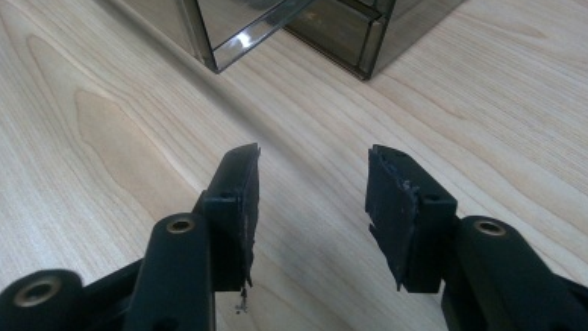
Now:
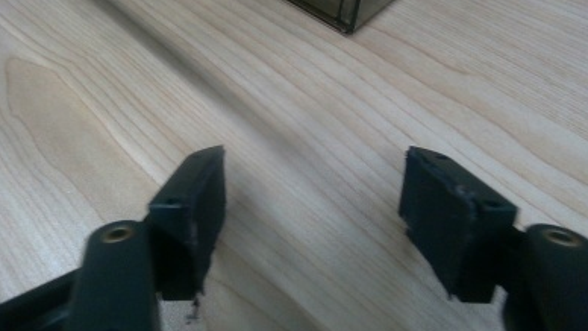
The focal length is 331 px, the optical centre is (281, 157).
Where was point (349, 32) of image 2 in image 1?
[366, 79]
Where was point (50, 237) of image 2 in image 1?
[123, 246]
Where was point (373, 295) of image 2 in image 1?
[386, 301]
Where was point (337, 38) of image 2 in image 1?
[355, 83]
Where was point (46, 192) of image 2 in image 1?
[116, 207]
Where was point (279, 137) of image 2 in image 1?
[308, 168]
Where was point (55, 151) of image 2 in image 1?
[121, 173]
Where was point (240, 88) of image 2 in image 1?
[274, 124]
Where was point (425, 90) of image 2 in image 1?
[429, 131]
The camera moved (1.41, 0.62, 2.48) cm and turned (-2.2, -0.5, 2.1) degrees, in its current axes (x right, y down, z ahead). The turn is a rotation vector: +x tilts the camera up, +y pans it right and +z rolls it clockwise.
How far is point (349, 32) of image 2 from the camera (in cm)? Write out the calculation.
In image 1: (366, 79)
Lens distortion: small
With the camera's turn undone = (366, 79) rotated by (2.2, 0.5, -2.1) degrees = (367, 62)
Shift in y = 62 - 32 = 30 px
Pixels from centre = 62 - 157 = -95 px
Depth = (focal length · move down - pixels from centre · move ahead) / shift = (331 · 0.62 - (-95) · 2.48) / 30 = (205.22 - (-235.6)) / 30 = 440.82 / 30 = 14.7 cm
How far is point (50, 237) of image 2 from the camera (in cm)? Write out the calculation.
In image 1: (123, 246)
Lens distortion: small
With the camera's turn undone = (123, 246) rotated by (2.2, 0.5, -2.1) degrees = (131, 238)
Shift in x = 131 - 50 = 81 px
Pixels from centre = 131 - 281 = -150 px
Depth = (focal length · move right - pixels from centre · move ahead) / shift = (331 · 1.41 - (-150) · 2.48) / 81 = (466.71 - (-372)) / 81 = 838.71 / 81 = 10.4 cm
